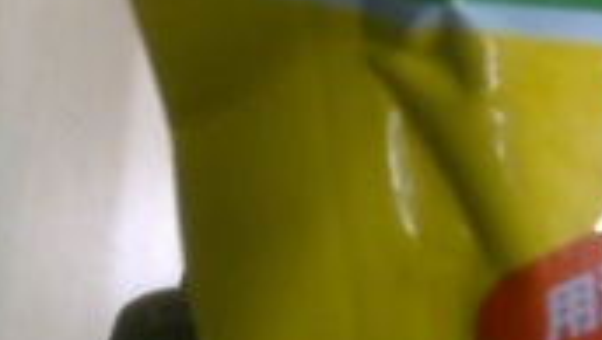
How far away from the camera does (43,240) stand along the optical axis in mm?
199

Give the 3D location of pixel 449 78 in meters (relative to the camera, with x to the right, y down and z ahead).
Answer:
(0.010, -0.006, 0.051)

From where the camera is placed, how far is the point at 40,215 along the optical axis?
7.80 inches

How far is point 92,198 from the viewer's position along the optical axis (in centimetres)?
21.8

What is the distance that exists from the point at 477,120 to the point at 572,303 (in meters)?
0.02

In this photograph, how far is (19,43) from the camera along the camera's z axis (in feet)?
0.62

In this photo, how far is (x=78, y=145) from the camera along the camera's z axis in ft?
0.69

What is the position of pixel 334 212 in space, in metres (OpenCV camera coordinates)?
(0.002, 0.003, 0.054)

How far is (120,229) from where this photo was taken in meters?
0.23

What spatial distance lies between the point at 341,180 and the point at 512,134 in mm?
12

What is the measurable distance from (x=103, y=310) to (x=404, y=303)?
0.591 ft

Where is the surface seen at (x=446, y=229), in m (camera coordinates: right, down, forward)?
(0.010, 0.004, 0.054)

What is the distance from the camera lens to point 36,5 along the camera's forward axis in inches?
7.71

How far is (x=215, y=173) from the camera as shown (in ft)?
0.18

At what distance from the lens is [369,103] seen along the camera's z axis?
0.172 ft
